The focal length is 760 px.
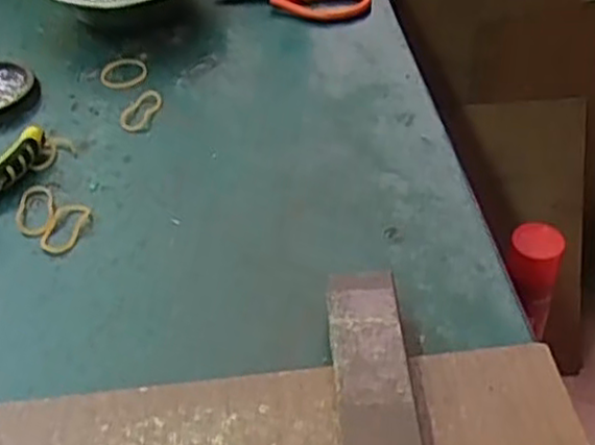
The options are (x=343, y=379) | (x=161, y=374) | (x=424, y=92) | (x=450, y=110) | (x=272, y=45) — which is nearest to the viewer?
(x=343, y=379)

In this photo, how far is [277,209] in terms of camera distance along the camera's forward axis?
411 mm

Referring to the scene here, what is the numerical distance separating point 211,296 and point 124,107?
165mm

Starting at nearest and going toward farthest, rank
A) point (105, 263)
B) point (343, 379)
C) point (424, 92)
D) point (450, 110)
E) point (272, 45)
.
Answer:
point (343, 379)
point (105, 263)
point (424, 92)
point (272, 45)
point (450, 110)

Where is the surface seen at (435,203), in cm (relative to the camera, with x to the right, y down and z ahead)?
(7.3, -1.0, 40.3)

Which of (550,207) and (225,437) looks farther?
(550,207)

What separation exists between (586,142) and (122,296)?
0.786 meters

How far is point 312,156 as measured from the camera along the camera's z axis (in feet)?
1.433

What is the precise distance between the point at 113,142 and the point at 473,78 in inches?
22.69

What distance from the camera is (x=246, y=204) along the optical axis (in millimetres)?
414

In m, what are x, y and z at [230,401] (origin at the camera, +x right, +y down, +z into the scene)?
(-0.028, 0.075, 0.319)

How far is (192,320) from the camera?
360mm

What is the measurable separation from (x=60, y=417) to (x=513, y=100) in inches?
29.77

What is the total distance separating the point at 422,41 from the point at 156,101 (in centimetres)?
48.2

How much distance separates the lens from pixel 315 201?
0.410 meters

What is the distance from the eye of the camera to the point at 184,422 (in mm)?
313

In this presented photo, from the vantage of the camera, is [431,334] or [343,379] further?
[431,334]

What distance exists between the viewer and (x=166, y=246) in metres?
0.395

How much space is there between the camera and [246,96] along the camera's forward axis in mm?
481

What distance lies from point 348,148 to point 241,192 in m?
0.068

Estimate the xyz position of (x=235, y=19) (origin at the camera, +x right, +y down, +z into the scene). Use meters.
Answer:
(-0.045, -0.147, 0.543)

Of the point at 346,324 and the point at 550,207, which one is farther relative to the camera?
the point at 550,207

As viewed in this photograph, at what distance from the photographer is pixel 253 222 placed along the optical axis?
0.405m
